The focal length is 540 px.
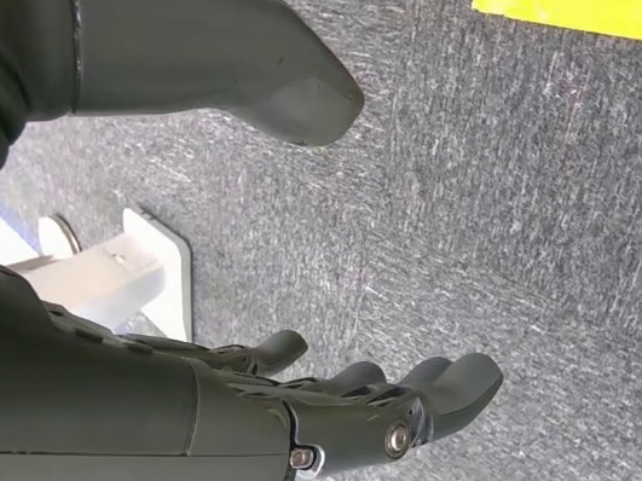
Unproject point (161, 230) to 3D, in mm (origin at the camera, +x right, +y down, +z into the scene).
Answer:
(-369, -23, 1285)

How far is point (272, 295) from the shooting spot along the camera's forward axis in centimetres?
104.6

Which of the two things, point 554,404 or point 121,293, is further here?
point 121,293

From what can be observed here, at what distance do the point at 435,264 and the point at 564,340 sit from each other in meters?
0.192

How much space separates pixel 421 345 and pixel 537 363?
185 mm

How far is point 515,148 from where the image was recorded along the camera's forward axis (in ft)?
1.948

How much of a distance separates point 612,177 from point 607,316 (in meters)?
0.152

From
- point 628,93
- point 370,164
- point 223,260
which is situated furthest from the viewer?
point 223,260

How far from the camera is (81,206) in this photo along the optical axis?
1719mm

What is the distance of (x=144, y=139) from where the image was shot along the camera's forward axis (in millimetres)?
1276

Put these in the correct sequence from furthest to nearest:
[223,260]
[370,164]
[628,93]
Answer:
[223,260] → [370,164] → [628,93]

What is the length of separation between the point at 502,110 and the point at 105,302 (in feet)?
3.081

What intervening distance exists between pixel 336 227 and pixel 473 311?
0.259 metres

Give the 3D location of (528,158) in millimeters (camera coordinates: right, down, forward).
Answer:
(230, -90, 585)

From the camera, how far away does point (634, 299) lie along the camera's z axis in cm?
53.6

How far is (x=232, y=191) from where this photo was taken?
105.3cm

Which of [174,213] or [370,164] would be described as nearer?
[370,164]

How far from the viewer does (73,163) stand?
5.509 feet

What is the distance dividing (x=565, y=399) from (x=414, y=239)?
0.279 m

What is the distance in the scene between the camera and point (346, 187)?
0.814 metres

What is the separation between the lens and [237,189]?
103.7 centimetres

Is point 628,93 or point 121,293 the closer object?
point 628,93

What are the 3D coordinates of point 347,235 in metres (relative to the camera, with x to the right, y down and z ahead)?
(0.042, -0.008, 0.843)
